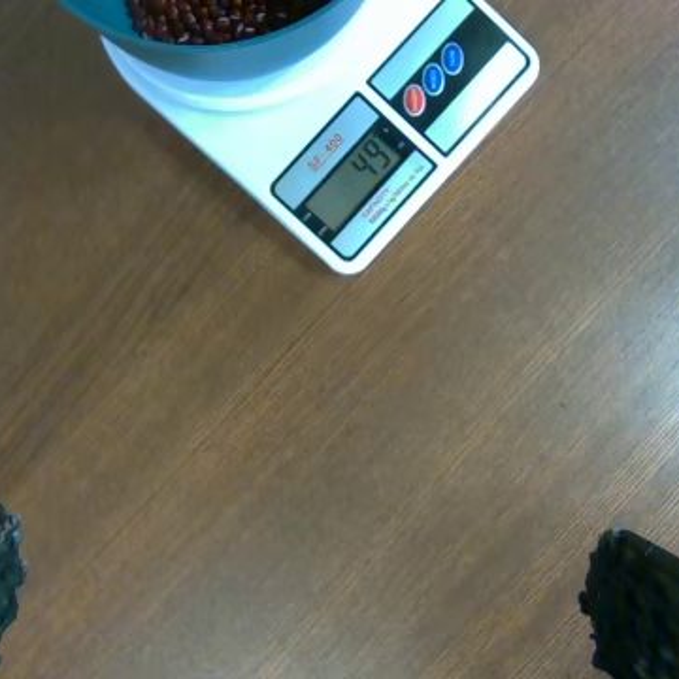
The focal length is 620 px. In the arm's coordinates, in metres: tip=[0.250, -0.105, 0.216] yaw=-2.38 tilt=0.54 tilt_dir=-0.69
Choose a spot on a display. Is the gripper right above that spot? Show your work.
Display: pixel (370, 163)
Going straight down, the gripper lands at: (342, 439)
Error right in the picture ≈ 0.014 m
Error up in the picture ≈ 0.140 m
Picture right, in the arm's axes = (cos(yaw), sin(yaw)) = (cos(-2.38), sin(-2.38)) = (-0.724, -0.690)
Picture up, in the arm's axes = (-sin(yaw), cos(yaw)) = (0.690, -0.724)
Move = error right × picture right + error up × picture up = 0.014 × (-0.724, -0.690) + 0.140 × (0.690, -0.724) = (0.086, -0.111) m
Target = tip + move = (0.250, -0.105) + (0.086, -0.111) = (0.336, -0.216) m
Distance to move = √(0.086² + (-0.111)²) = 0.140 m
Lined up (within 0.02 m)? 0.140 ≥ 0.02, so no
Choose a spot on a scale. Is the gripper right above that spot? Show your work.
Scale: pixel (340, 134)
Going straight down, the gripper lands at: (342, 439)
Error right in the picture ≈ -0.002 m
Error up in the picture ≈ 0.154 m
Picture right, in the arm's axes = (cos(yaw), sin(yaw)) = (cos(-2.38), sin(-2.38)) = (-0.724, -0.690)
Picture up, in the arm's axes = (-sin(yaw), cos(yaw)) = (0.690, -0.724)
Move = error right × picture right + error up × picture up = -0.002 × (-0.724, -0.690) + 0.154 × (0.690, -0.724) = (0.108, -0.110) m
Target = tip + move = (0.250, -0.105) + (0.108, -0.110) = (0.358, -0.215) m
Distance to move = √(0.108² + (-0.110)²) = 0.154 m
Lined up (within 0.02 m)? 0.154 ≥ 0.02, so no
